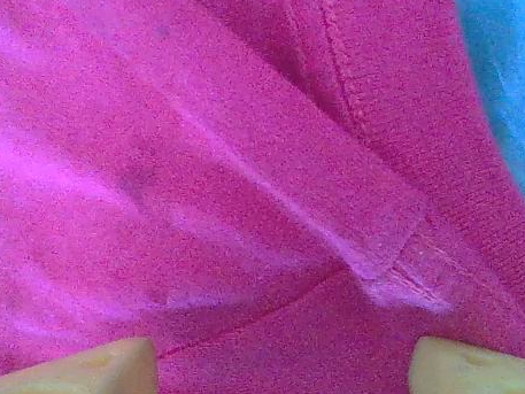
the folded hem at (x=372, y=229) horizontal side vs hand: Right
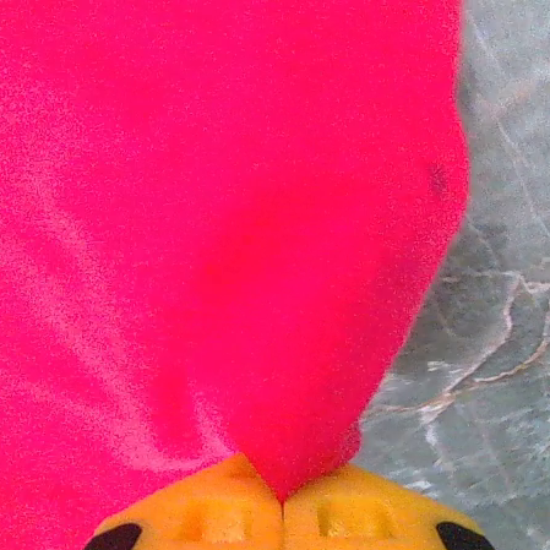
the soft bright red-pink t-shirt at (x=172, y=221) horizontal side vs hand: Left
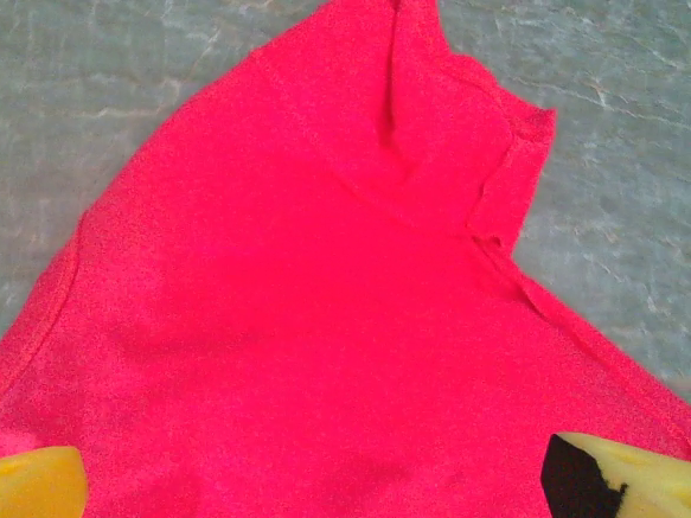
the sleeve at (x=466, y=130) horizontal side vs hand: Right
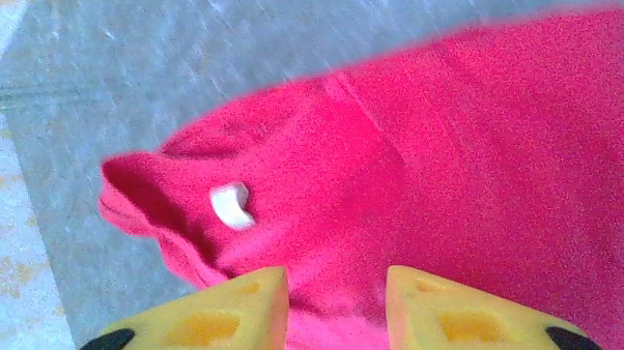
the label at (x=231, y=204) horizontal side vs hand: Left
